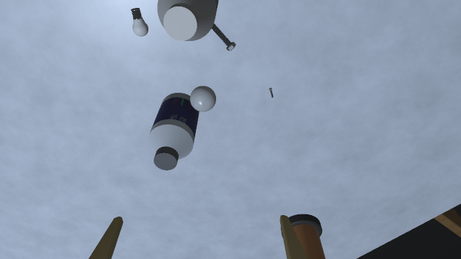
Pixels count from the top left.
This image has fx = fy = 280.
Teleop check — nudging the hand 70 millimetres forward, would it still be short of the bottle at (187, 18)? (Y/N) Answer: Y
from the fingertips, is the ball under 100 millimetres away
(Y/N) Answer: N
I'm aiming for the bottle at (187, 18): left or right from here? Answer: My answer: left.
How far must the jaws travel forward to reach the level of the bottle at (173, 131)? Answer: Estimated 223 millimetres.
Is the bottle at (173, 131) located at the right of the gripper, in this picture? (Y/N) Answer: N
